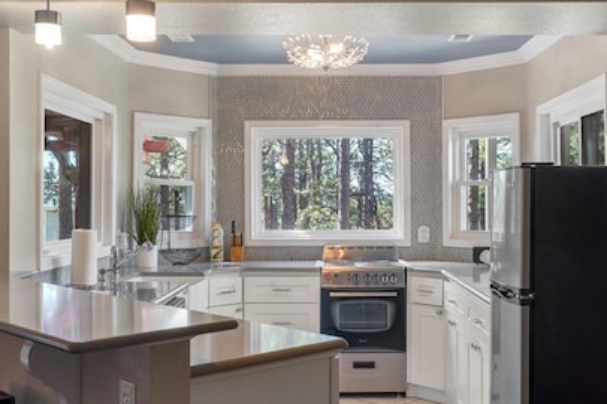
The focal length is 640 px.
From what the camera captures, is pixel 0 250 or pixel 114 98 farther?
pixel 114 98

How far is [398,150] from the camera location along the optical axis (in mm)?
5194

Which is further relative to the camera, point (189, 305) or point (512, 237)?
point (189, 305)

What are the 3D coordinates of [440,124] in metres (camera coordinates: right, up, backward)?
(1.10, 0.62, -5.10)

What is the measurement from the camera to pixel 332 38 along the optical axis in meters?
3.75

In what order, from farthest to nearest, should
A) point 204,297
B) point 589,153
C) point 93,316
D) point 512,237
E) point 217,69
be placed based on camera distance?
1. point 217,69
2. point 204,297
3. point 589,153
4. point 512,237
5. point 93,316

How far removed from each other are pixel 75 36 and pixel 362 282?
2.46 meters

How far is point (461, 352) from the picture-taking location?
3901 mm

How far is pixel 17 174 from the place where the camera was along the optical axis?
3.00 metres

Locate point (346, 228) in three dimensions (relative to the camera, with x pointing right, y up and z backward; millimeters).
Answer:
(360, -221, -5329)

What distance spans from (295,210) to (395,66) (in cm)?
143

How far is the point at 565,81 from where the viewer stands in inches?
151

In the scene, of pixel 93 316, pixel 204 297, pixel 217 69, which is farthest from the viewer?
pixel 217 69

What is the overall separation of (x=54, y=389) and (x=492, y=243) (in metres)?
1.88

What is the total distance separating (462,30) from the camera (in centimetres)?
288

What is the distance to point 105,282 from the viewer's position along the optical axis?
3741mm

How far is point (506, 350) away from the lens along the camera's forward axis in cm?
253

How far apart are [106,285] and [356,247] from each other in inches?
82.9

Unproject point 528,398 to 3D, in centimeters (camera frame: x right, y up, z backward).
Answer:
(85, -74, -236)

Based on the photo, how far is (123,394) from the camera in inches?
65.9

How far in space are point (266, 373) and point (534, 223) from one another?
3.83 feet

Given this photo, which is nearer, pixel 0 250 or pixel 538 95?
pixel 0 250

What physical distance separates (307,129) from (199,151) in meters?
0.89
